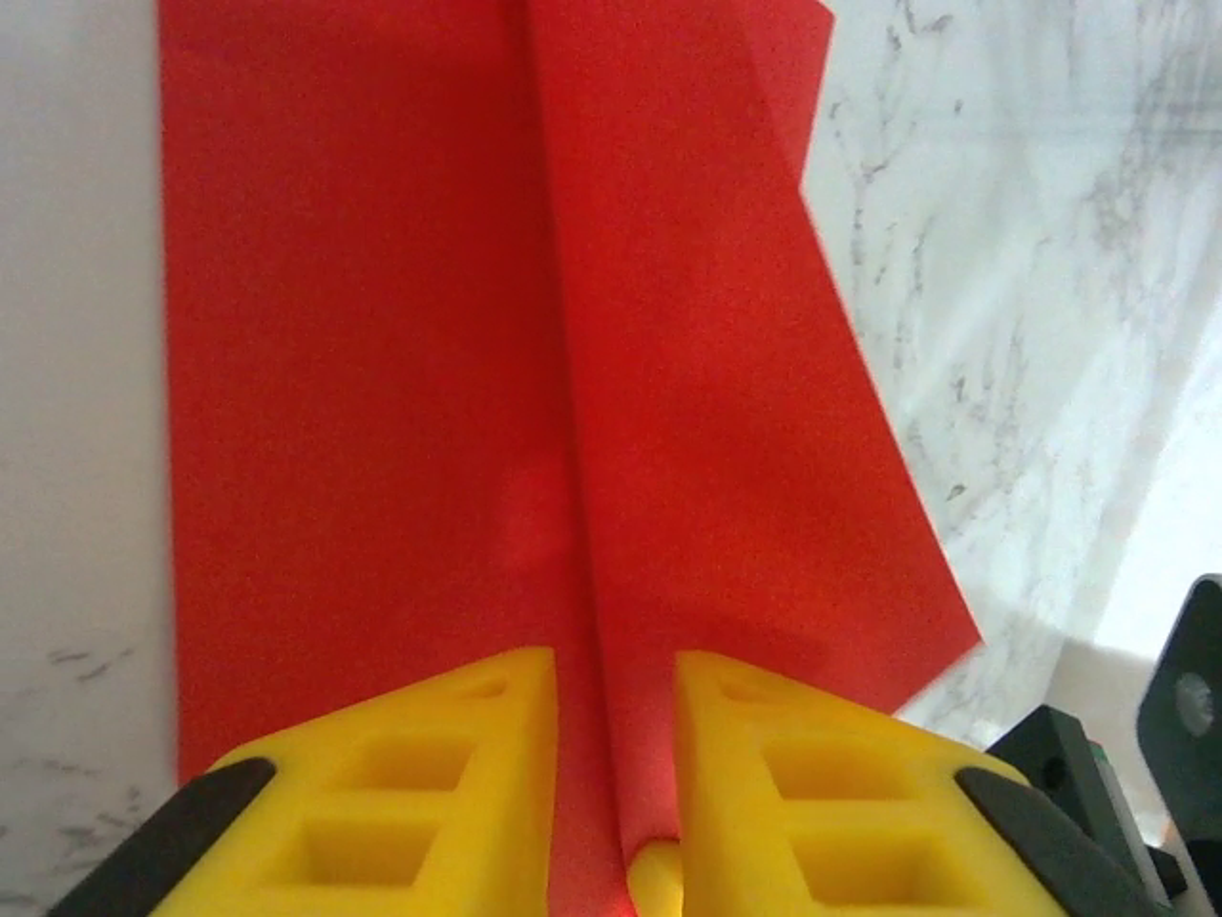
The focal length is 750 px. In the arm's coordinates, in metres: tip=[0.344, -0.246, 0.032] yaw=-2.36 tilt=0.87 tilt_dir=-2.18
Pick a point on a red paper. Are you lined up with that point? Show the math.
Red paper: at (405, 249)
Going straight down, the gripper lands at: (531, 638)
Offset right in the image ≈ -0.013 m
Offset up in the image ≈ 0.054 m
Image right, in the arm's axes = (cos(yaw), sin(yaw)) = (cos(-2.36), sin(-2.36)) = (-0.710, -0.704)
Image up, in the arm's axes = (-sin(yaw), cos(yaw)) = (0.704, -0.710)
Move = offset right × image right + offset up × image up = -0.013 × (-0.710, -0.704) + 0.054 × (0.704, -0.710) = (0.047, -0.029) m
Goal = tip + move = (0.344, -0.246) + (0.047, -0.029) = (0.391, -0.275) m
Length of the move = √(0.047² + (-0.029)²) = 0.055 m
Lined up (within 0.02 m)? 0.055 ≥ 0.02, so no
